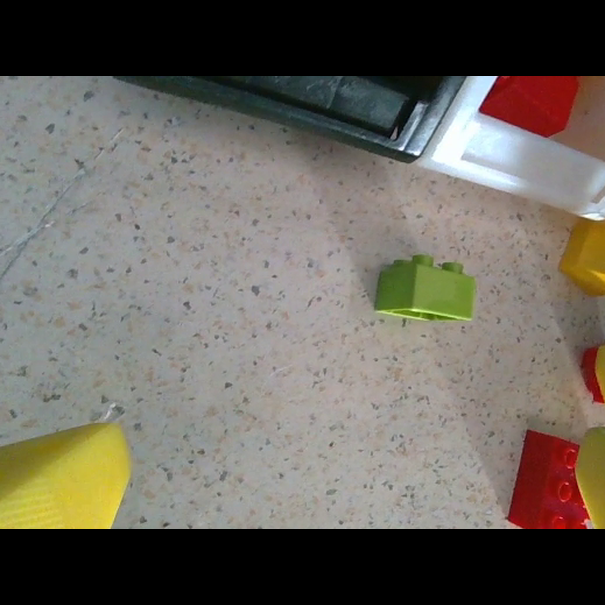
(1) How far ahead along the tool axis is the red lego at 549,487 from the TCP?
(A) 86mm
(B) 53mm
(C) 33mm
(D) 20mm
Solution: A
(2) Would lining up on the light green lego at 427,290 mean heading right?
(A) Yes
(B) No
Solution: A
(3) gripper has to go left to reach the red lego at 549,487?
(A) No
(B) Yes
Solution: A
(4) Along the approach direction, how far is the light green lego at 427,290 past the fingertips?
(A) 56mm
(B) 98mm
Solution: B
